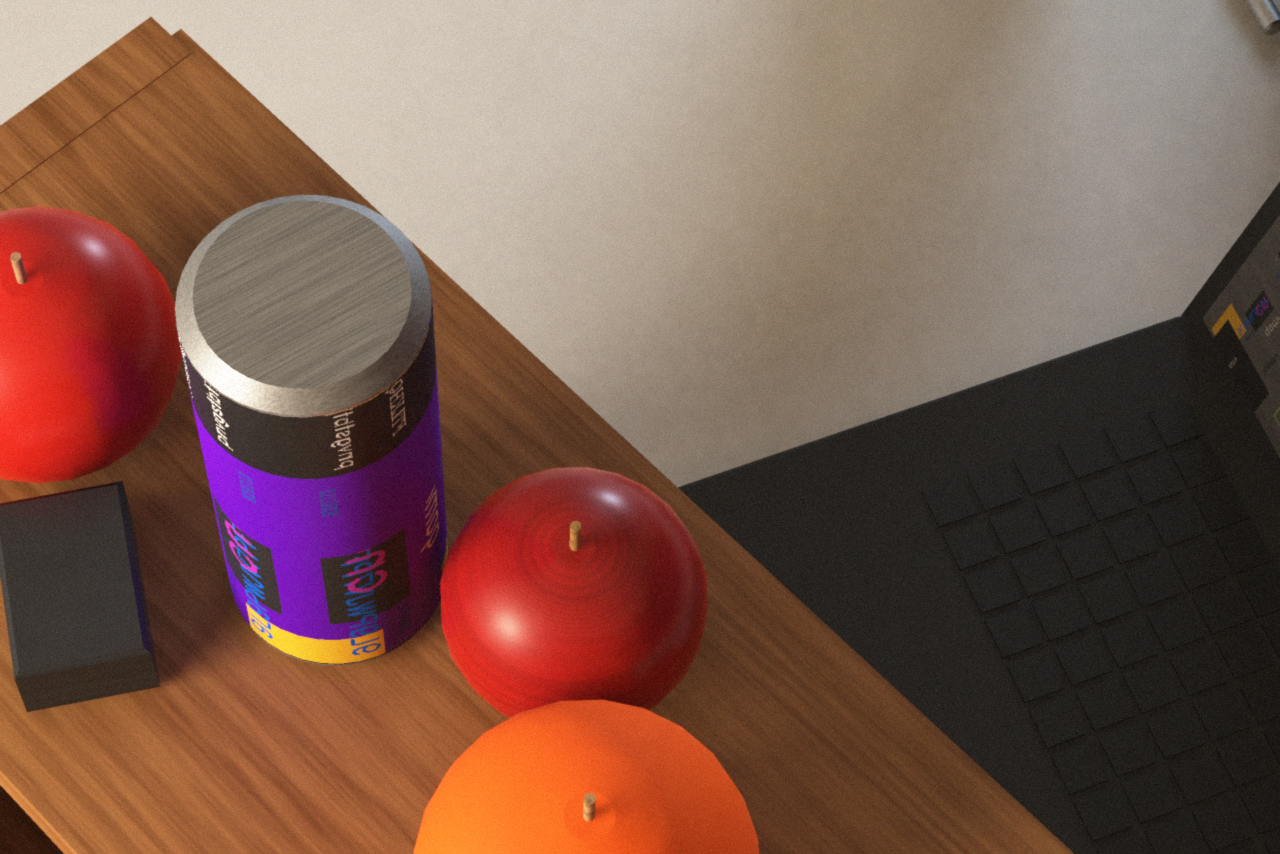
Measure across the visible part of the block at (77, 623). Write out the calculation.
Physical size ≈ 5.0 cm
Edges: (56, 493), (90, 699)
Size in pixels = √((90 − 56)² + (699 − 493)²) = 209 px
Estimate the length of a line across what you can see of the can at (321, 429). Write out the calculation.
Physical size ≈ 5.1 cm
Edges: (202, 447), (438, 413)
Size in pixels = √((438 − 202)² + (447 − 413)²) = 238 px
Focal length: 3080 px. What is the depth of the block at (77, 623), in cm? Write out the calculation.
Depth = focal length × physical size / size in pixels = 3080 × 5.0 / 209 = 73.7 cm
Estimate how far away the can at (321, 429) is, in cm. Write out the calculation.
Depth = focal length × physical size / size in pixels = 3080 × 5.1 / 238 = 66.0 cm
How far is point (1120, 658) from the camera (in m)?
1.13
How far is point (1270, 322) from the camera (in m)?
1.15
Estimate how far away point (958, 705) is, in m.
1.12
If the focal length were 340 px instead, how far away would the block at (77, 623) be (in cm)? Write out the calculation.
Depth = focal length × physical size / size in pixels = 340 × 5.0 / 209 = 8.1 cm
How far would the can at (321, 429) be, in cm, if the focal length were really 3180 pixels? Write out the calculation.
Depth = focal length × physical size / size in pixels = 3180 × 5.1 / 238 = 68.1 cm
